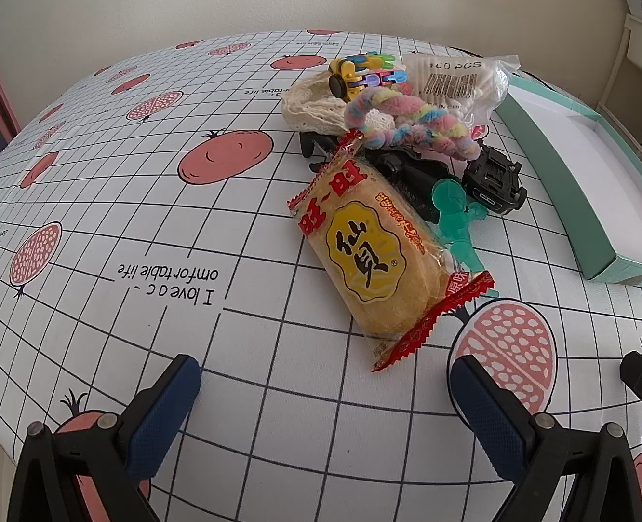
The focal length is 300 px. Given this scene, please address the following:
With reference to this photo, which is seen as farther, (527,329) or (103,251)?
(103,251)

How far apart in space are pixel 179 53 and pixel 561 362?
624 millimetres

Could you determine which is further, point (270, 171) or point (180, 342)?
point (270, 171)

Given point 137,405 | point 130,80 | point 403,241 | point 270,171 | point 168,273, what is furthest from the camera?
point 130,80

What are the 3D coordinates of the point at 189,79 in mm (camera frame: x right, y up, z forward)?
(-159, 221, 285)

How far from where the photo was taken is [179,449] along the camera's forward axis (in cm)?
8.5

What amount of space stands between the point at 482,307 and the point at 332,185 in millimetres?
84

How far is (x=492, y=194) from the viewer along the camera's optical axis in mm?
123

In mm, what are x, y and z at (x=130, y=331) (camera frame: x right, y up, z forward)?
(-86, -31, 112)

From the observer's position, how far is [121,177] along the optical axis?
0.18 metres

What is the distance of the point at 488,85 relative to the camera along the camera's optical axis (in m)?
0.14

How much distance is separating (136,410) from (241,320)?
0.06 meters

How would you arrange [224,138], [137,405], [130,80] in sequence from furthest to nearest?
[130,80]
[224,138]
[137,405]

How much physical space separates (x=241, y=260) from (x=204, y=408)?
0.07m

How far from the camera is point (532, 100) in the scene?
26.0cm

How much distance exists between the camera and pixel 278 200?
0.15 meters

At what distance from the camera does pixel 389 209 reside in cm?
10.2

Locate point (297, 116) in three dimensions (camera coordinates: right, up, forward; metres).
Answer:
(-0.014, 0.083, 0.156)

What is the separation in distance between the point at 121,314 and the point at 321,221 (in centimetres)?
10.3

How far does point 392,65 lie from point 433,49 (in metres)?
0.33

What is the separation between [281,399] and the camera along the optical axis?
98 mm

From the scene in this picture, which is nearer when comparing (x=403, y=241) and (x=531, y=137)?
(x=403, y=241)

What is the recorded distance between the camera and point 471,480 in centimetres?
7.6
